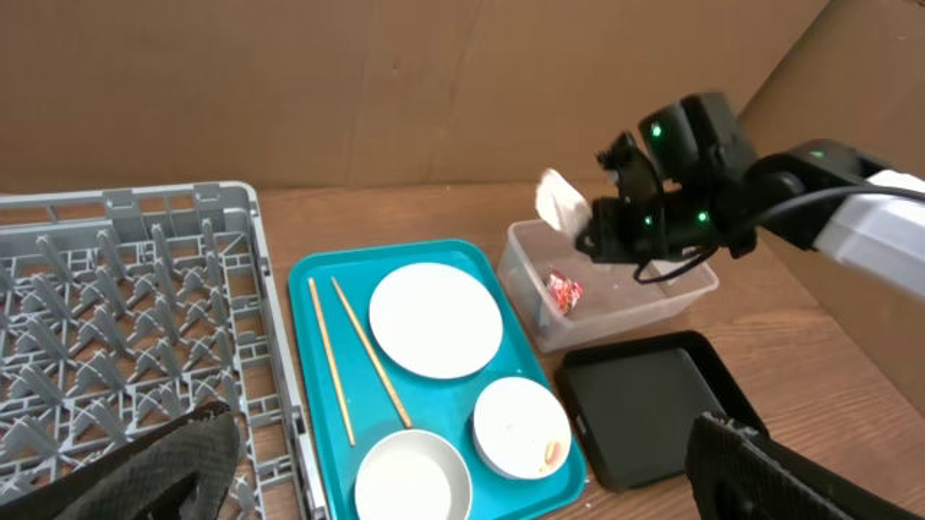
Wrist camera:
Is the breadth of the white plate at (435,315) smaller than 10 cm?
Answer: no
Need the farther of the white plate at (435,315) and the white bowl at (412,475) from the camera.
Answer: the white plate
